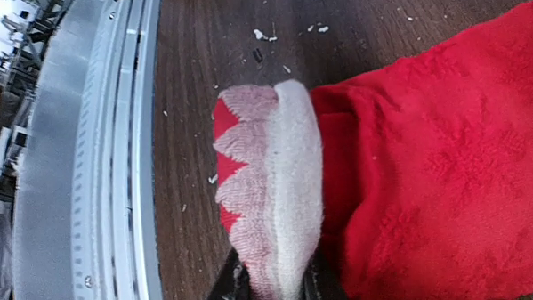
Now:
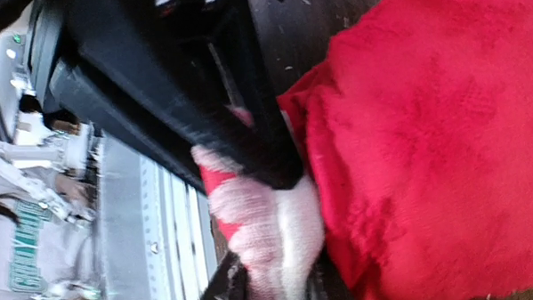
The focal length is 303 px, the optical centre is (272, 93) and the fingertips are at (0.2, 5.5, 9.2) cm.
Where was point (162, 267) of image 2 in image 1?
out of view
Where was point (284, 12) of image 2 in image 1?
[261, 74]
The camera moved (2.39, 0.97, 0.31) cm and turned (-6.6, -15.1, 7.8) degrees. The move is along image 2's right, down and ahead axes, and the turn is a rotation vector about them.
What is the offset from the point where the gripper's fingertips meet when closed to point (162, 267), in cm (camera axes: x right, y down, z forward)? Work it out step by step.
Match in image 1: out of view, so can't triangulate
Estimated depth ≈ 19.6 cm
Right of the camera ≈ -8.5 cm
Down from the camera ≈ 13.4 cm
Offset = (right, down, depth) - fingertips = (-8.5, 13.4, 19.6) - (0.2, 5.5, 9.2) = (-8.7, 7.9, 10.4) cm
Between the fingers? no
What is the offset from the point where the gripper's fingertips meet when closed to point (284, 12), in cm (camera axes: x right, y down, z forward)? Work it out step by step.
Match in image 1: (261, 74)
Lens distortion: small
Without the rotation = (261, 74) rotated by (6.6, 15.1, -7.8) degrees = (337, 34)
Shift in x = 337 - 284 = 53 px
Pixels from centre = 337 - 272 = 65 px
Depth = (focal length · move right - pixels from centre · move ahead) / shift = (303 · 2.39 - 65 · 0.31) / 53 = (724.17 - 20.15) / 53 = 704.02 / 53 = 13.3 cm
Right of the camera = (x - centre x) · depth / focal length = (284 - 272) · 13.3 / 303 = 0.5 cm
Down from the camera = (y - centre y) · depth / focal length = (12 - 93) · 13.3 / 303 = -3.6 cm
Offset = (right, down, depth) - fingertips = (0.5, -3.6, 13.3) - (0.2, 5.5, 9.2) = (0.3, -9.1, 4.1) cm
Between the fingers? no
